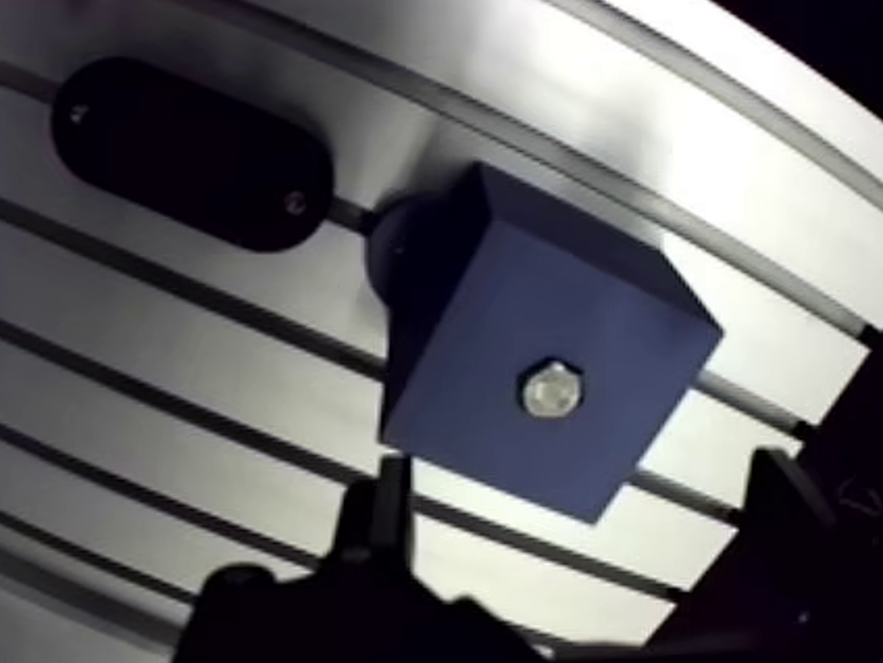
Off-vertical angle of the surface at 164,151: 84°
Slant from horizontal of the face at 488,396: 1°
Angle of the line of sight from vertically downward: 25°
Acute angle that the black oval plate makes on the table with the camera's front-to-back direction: 63°
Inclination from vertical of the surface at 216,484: 90°
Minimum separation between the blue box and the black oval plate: 28 millimetres
